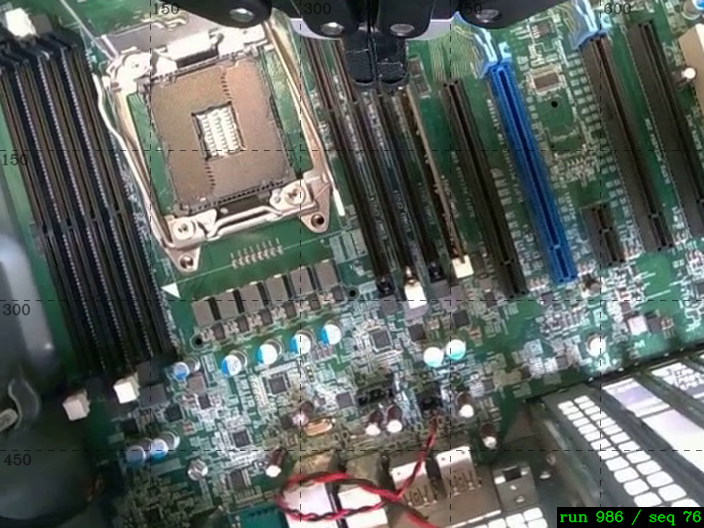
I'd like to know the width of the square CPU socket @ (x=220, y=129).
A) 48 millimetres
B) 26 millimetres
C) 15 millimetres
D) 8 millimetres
A
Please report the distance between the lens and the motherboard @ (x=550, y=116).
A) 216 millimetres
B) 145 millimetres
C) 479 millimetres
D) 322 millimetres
A
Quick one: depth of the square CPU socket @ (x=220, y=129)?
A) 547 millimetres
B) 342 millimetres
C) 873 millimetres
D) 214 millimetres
D
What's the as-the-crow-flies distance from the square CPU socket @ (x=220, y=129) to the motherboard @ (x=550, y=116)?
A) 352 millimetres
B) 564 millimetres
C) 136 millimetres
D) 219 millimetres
C
